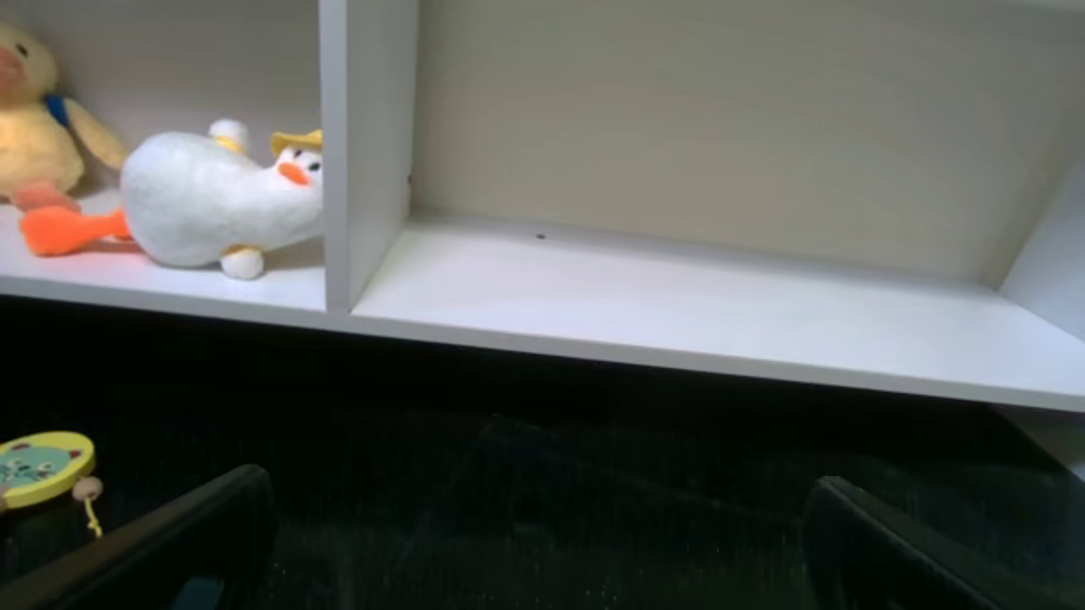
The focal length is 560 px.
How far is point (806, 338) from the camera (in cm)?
34.9
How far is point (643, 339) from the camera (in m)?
0.314
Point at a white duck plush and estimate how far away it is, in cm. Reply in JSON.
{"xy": [212, 209], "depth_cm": 29.6}
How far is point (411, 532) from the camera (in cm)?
28.6
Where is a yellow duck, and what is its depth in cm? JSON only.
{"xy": [43, 166], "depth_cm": 35.9}
